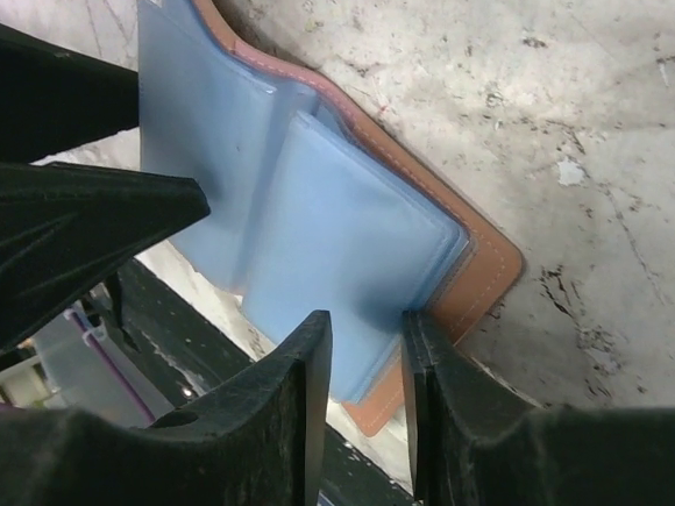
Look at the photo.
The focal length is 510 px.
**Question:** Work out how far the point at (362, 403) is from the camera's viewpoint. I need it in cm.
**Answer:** 18 centimeters

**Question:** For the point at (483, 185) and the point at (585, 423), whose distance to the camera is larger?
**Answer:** the point at (483, 185)

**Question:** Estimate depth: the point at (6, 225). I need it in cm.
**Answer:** 14 centimeters

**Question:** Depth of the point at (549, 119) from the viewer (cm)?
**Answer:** 10 centimeters

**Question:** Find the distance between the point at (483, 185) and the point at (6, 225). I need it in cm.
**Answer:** 12 centimeters

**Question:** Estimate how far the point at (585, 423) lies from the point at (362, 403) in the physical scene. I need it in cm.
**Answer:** 15 centimeters

